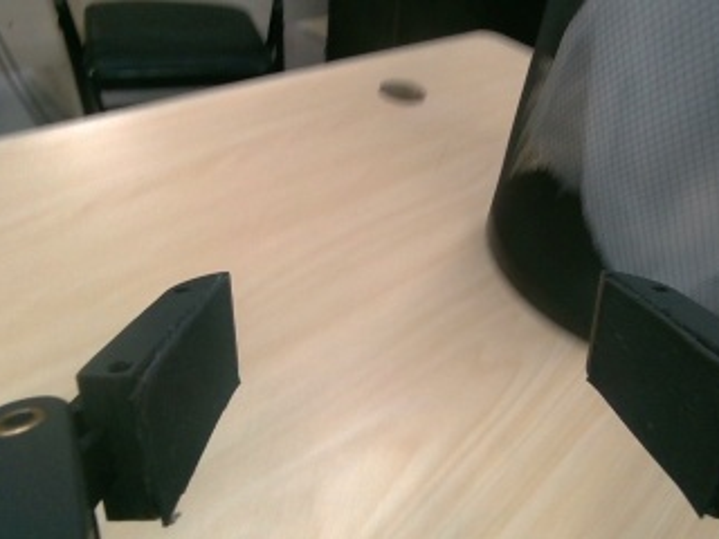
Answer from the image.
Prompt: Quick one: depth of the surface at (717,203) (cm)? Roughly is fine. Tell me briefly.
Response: 22 cm, roughly.

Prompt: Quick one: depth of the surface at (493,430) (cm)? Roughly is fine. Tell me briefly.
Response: 24 cm, roughly.

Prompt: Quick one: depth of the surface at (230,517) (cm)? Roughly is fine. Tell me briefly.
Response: 20 cm, roughly.

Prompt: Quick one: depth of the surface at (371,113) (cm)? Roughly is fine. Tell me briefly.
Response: 46 cm, roughly.

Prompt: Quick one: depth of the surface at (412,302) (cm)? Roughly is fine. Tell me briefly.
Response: 29 cm, roughly.

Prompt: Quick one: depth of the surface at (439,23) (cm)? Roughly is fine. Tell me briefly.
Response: 149 cm, roughly.

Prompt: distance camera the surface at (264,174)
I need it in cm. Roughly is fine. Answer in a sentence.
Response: It's roughly 37 cm from the lens.

